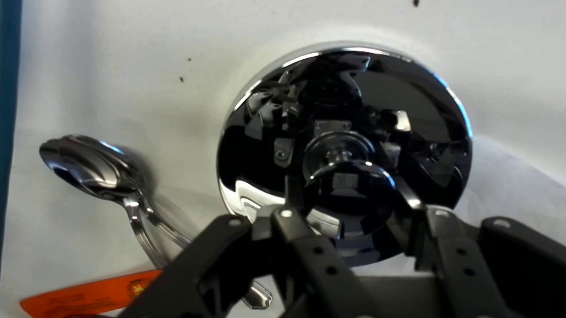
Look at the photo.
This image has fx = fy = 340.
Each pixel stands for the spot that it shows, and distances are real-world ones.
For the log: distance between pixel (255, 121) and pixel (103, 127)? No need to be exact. 8 cm
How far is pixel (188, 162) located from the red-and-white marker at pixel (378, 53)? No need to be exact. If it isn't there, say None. None
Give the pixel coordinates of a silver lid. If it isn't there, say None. (338, 120)
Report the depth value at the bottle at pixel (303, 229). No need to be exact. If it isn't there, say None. None
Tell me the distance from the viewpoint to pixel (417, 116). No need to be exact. 16 cm
